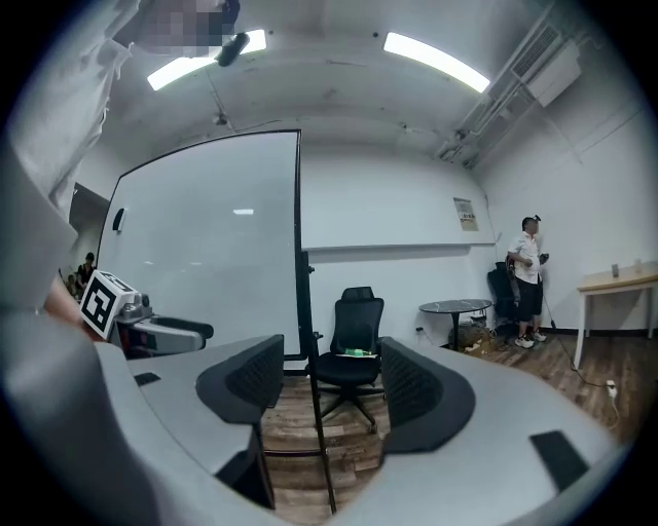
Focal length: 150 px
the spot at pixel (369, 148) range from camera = 2.05 metres.
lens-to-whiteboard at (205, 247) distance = 0.45 metres.
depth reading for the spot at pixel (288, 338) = 0.44 metres.
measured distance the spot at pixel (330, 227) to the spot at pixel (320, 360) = 1.41 metres.
